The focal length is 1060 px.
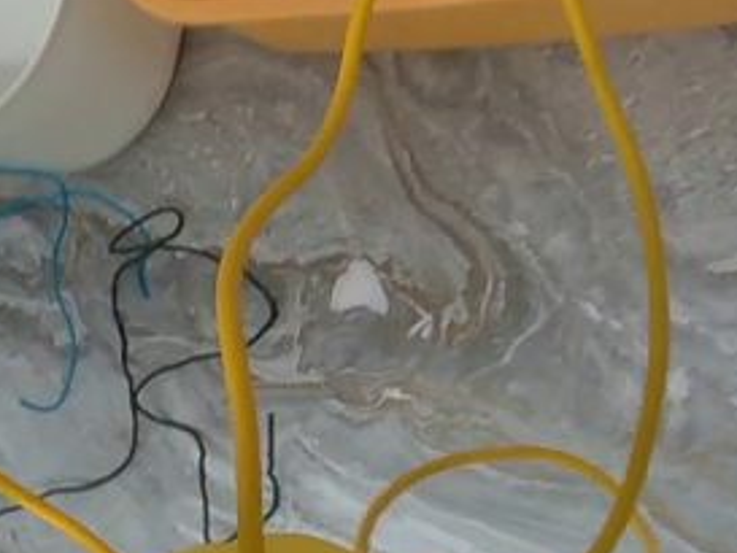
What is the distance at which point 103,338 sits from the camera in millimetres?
403

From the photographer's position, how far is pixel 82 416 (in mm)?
400

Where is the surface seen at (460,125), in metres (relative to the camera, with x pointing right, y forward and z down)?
(0.029, 0.345, -0.049)

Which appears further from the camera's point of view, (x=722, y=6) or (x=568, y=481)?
(x=568, y=481)

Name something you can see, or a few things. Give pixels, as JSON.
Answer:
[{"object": "yellow cable", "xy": [236, 357]}]

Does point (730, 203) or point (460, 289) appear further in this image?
point (460, 289)

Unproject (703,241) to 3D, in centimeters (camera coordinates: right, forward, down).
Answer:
(9.1, 30.1, -1.0)

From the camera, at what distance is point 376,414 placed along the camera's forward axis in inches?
13.36

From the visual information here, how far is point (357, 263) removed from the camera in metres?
0.354

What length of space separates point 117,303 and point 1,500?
0.093 meters

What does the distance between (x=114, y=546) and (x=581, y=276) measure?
191 millimetres

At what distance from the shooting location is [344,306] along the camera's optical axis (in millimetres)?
353

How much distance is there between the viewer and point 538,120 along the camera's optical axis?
33.2 cm

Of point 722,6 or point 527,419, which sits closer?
point 722,6

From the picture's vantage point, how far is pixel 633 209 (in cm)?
31.2

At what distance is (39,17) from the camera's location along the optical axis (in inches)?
18.06

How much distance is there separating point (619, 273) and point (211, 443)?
15.0 cm

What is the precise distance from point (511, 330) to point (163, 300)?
13.7cm
